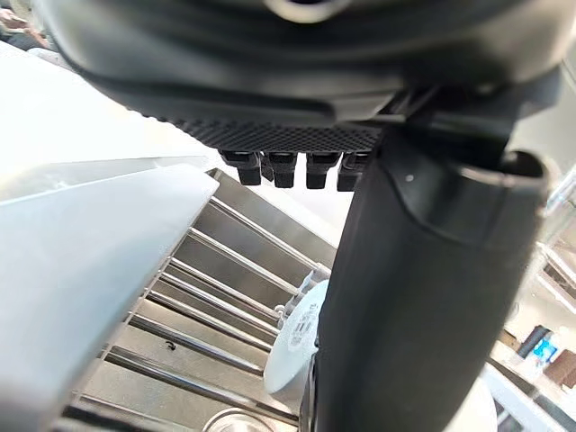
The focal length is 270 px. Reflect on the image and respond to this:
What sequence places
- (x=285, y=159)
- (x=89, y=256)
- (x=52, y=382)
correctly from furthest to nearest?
(x=285, y=159)
(x=89, y=256)
(x=52, y=382)

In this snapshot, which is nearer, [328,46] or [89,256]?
[328,46]

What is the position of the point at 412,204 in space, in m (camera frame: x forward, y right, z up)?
(0.046, 0.019, 0.004)

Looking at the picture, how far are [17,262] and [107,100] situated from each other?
11.57 inches

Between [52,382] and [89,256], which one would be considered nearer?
[52,382]

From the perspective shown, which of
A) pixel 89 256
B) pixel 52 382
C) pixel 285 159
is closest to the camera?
pixel 52 382

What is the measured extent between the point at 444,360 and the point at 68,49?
0.086 metres

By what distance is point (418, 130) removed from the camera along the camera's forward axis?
0.050 metres

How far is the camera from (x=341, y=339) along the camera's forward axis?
63 millimetres

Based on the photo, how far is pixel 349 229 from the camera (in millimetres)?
62

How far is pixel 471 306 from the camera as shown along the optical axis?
0.157 ft

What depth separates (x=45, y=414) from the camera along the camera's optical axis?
0.036m

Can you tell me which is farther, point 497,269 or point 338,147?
point 338,147

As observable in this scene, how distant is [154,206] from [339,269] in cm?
8.5

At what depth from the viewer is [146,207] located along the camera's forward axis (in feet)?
0.342

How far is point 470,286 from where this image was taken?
0.047 metres

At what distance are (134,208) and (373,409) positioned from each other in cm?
9.8

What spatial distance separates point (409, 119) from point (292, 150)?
43 millimetres

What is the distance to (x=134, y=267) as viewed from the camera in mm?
72

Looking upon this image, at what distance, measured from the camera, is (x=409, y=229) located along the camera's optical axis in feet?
0.155

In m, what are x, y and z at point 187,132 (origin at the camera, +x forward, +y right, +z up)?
(0.078, -0.033, 0.029)

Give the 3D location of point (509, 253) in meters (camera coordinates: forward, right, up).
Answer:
(0.044, 0.034, -0.004)

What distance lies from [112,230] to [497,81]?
96 millimetres
